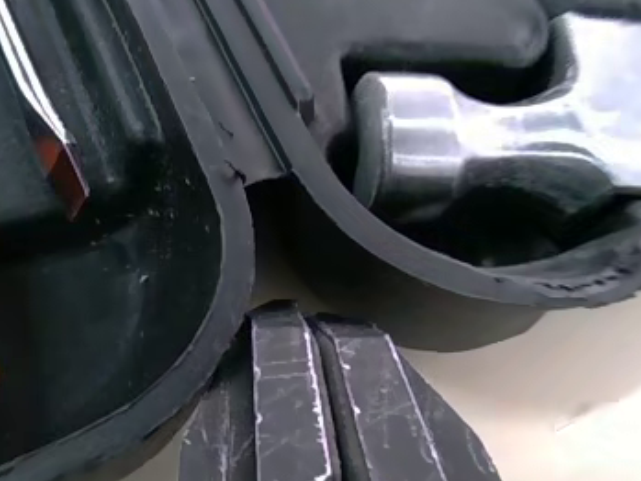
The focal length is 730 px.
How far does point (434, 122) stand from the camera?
119mm

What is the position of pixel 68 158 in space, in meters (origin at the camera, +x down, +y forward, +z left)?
(-0.013, 0.109, 0.038)

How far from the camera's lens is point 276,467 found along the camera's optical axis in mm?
62

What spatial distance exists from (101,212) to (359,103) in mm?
46

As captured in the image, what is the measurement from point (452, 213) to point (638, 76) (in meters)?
0.043

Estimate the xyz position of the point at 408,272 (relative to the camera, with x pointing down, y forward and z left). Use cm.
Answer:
(0.4, 9.8, -1.2)

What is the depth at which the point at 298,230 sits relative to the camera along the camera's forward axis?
11.5 cm

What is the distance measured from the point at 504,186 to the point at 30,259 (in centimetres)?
8.0

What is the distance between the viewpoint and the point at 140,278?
122 millimetres

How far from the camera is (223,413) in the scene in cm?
7.4

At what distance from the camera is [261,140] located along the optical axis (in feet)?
0.362

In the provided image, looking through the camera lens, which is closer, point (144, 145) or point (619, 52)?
point (144, 145)

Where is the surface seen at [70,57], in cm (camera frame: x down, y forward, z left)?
(-3.1, 12.2, 4.2)

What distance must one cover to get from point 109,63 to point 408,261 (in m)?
0.057

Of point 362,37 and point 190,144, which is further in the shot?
point 362,37

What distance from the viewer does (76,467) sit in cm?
7.0

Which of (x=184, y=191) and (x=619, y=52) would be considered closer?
(x=184, y=191)

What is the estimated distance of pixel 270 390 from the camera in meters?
0.073

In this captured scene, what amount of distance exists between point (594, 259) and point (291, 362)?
6.0cm

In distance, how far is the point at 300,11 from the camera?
0.129 meters

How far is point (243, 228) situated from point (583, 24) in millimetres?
81
